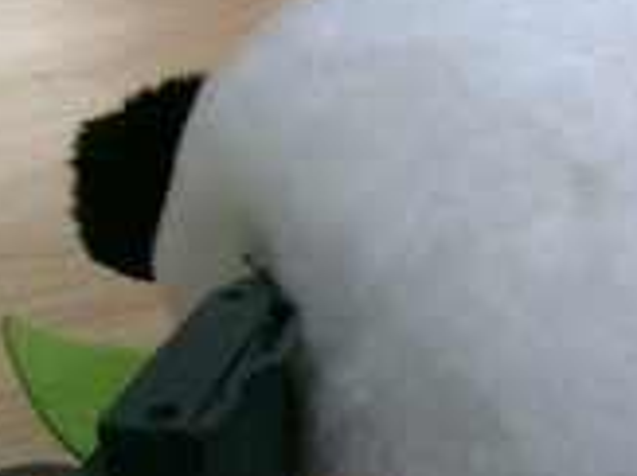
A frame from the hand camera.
Prompt: Compare the depth of the green felt leaf seen at (72, 380) and the spot at (345, 247). Which is farther? Tell me briefly.
Response: It's the green felt leaf seen at (72, 380).

Prompt: At what distance from the camera does the spot at (295, 79) appear? Roughly is fine. Tell me briefly.
Response: It's roughly 102 mm from the lens.

Prompt: I want to know how far the spot at (318, 435) is from the camera. Roughly is fine. Tell me briefly.
Response: I'd estimate 94 mm.

Prompt: Which sits further from the lens, the spot at (427, 474) or the spot at (205, 68)? Tell me briefly.
Response: The spot at (205, 68) is further.

Prompt: Quick one: depth of the spot at (236, 204)? Roughly is fine. Tell me briefly.
Response: 107 mm.

Prompt: From the camera, how far is the spot at (255, 87)? Roughly is fine. Tell me briefly.
Response: Somewhere near 105 mm.

